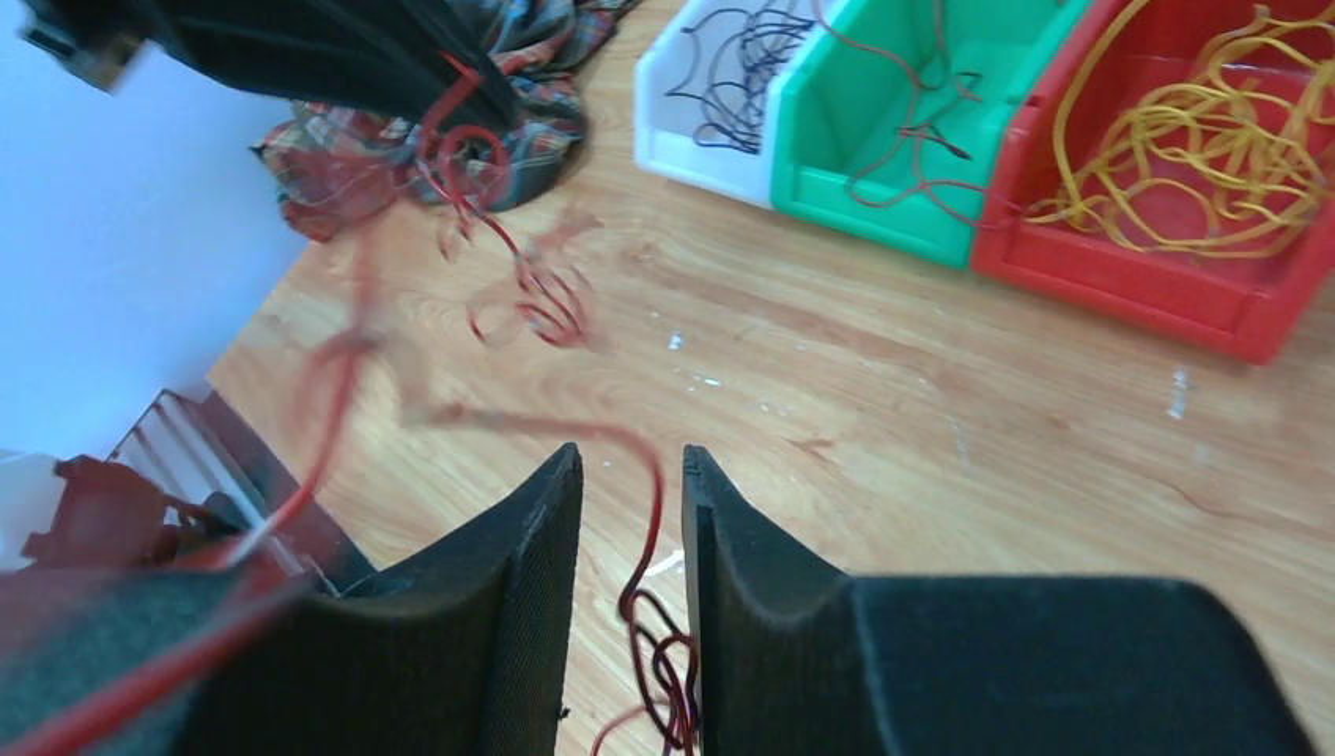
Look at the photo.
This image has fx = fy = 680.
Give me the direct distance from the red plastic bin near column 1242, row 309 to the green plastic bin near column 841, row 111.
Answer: 22.4 centimeters or so.
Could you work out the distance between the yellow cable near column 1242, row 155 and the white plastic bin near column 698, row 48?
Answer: Looks like 30.9 centimeters.
